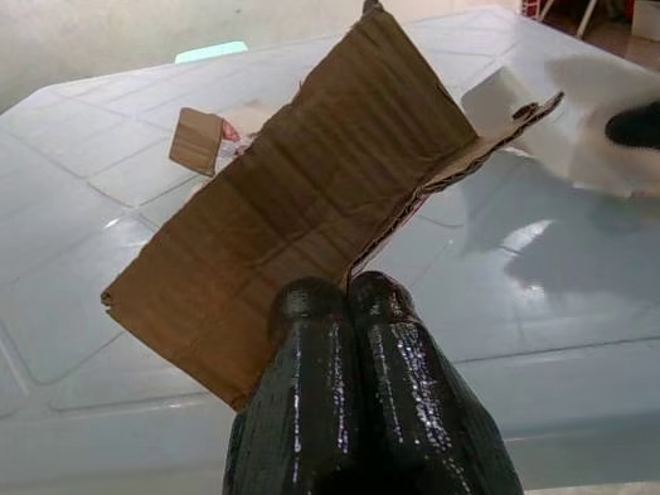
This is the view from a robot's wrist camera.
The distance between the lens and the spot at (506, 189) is 12.1 in.
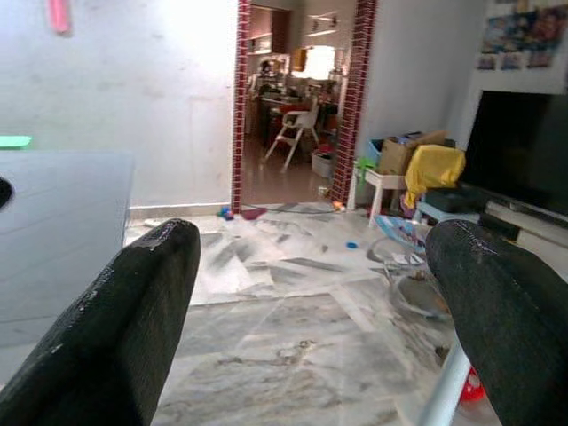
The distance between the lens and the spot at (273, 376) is 46.5 in.
